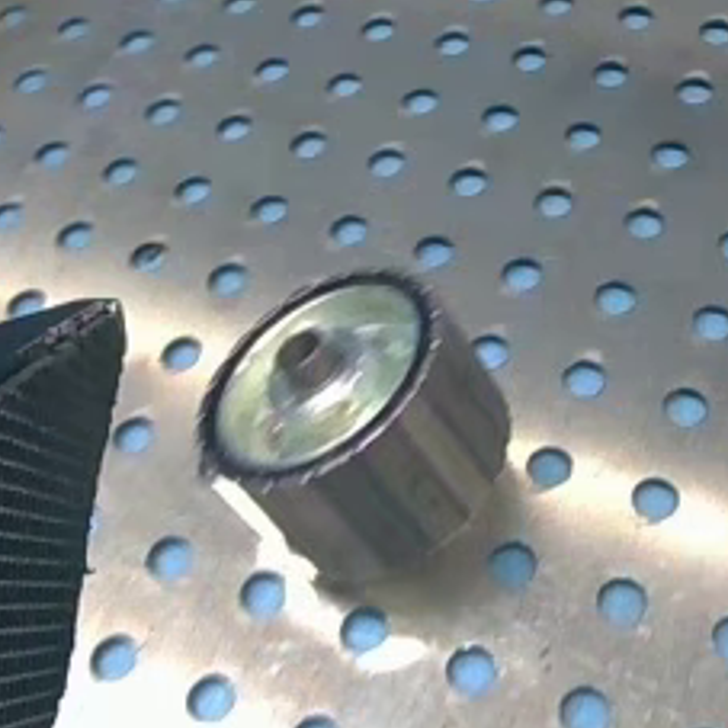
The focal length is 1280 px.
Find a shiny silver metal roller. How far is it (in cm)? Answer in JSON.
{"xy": [357, 418], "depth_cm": 15.8}
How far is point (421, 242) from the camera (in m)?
0.23
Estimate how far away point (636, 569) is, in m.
0.18
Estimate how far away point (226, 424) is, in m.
0.17
